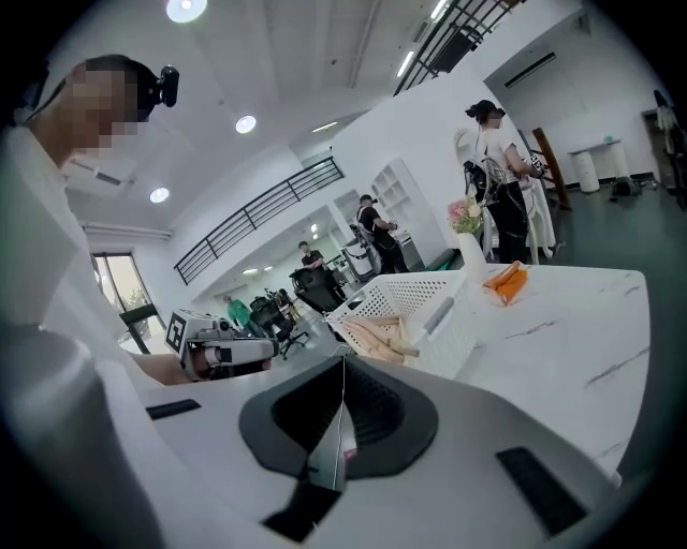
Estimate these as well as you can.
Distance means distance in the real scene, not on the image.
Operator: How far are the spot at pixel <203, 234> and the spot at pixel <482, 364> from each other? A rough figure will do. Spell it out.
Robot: Five hundred sixty-nine centimetres
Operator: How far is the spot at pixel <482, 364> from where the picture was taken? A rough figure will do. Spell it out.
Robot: Twenty-eight centimetres
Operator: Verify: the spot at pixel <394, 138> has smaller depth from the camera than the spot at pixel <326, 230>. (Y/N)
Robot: Y
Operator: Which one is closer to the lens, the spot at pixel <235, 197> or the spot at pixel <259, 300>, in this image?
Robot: The spot at pixel <259, 300>
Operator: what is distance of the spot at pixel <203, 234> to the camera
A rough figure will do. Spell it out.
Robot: Three hundred sixty-eight centimetres
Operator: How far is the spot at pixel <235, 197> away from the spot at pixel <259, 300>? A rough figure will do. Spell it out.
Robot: Three hundred thirty-four centimetres
